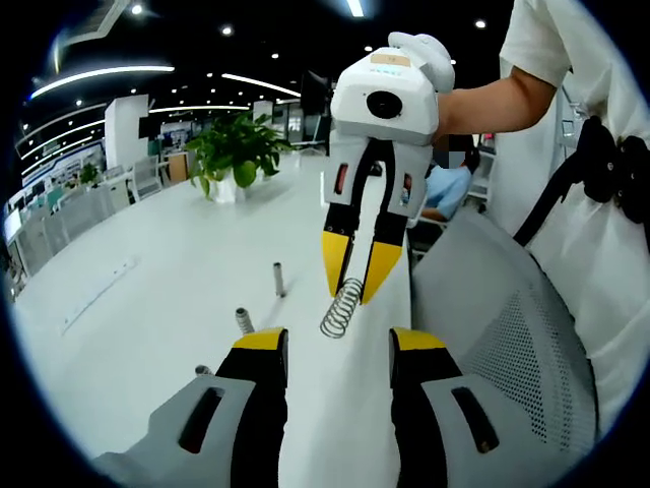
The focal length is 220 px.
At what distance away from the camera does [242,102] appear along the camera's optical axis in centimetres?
479.9

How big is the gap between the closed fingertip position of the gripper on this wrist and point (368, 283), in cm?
5.3

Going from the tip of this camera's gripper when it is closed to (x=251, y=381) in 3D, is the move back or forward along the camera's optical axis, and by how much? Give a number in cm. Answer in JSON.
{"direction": "back", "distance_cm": 5.5}

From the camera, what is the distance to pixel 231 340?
0.772ft

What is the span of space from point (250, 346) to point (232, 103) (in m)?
6.691

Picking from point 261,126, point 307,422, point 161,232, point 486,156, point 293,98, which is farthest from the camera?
point 293,98

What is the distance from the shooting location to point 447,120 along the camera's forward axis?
19.4 centimetres

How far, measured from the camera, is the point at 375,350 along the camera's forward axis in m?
0.242

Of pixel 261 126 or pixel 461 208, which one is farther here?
pixel 261 126

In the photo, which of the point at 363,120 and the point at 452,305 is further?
the point at 452,305

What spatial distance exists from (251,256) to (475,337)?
40.3 cm

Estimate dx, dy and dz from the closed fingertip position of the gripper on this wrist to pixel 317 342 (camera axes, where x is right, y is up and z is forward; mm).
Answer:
(-26, -71, 135)

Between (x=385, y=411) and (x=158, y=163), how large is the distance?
3.342 m

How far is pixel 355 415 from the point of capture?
165 mm

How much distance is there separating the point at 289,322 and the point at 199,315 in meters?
0.140

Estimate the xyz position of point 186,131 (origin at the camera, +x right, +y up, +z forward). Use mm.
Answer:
(-4112, 2977, 4372)

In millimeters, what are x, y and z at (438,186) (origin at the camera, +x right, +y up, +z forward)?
(559, 286, 1052)

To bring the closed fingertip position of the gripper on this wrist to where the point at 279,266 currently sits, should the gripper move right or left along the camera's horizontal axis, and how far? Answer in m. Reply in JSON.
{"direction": "left", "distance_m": 0.080}

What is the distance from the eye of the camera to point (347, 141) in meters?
0.160

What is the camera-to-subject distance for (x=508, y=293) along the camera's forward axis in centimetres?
17.7

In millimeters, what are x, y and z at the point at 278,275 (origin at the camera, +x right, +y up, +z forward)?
(-80, -51, 299)

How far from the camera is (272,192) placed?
800 millimetres

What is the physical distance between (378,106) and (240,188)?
2.138 feet

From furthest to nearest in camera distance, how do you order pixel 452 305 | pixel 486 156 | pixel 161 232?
1. pixel 486 156
2. pixel 161 232
3. pixel 452 305

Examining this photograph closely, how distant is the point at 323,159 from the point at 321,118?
1.325 feet

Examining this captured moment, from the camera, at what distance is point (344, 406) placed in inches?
6.87

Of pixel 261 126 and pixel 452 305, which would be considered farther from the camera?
pixel 261 126
